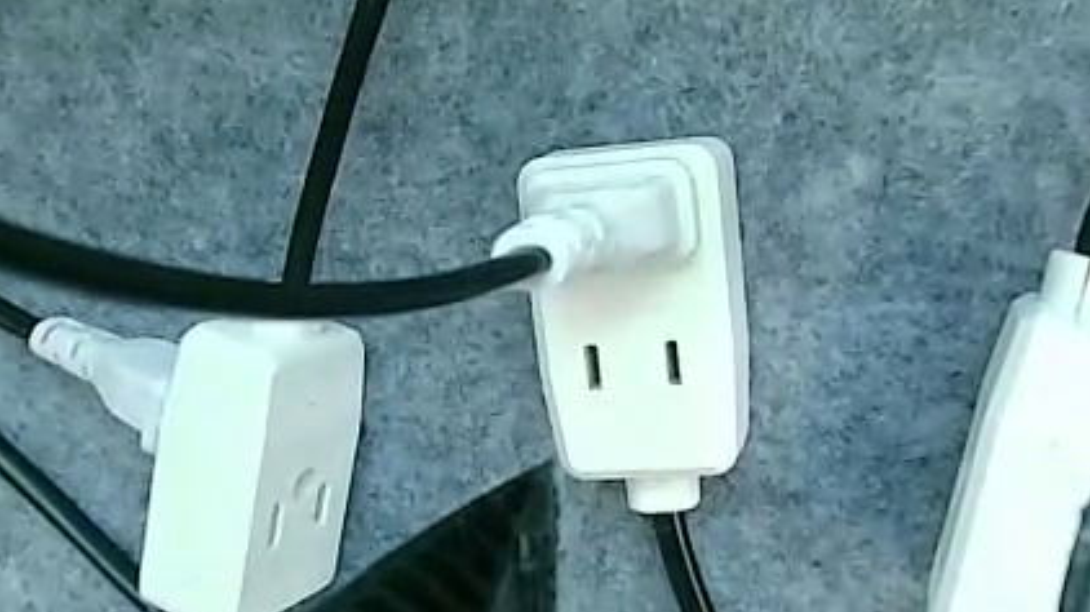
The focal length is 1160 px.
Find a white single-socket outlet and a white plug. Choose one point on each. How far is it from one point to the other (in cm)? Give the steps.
White single-socket outlet: pixel (262, 419), depth ≈ 17.0 cm
White plug: pixel (1070, 409), depth ≈ 14.5 cm
Gap across the image ≈ 10.8 cm
Depth gap = 17.0 - 14.5 = 2.5 cm
Distance = √(gap across the image² + depth gap²) = √(10.8² + 2.5²) = 11.1 cm
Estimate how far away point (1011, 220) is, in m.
0.167
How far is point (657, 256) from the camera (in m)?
0.149
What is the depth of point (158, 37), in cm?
19.4
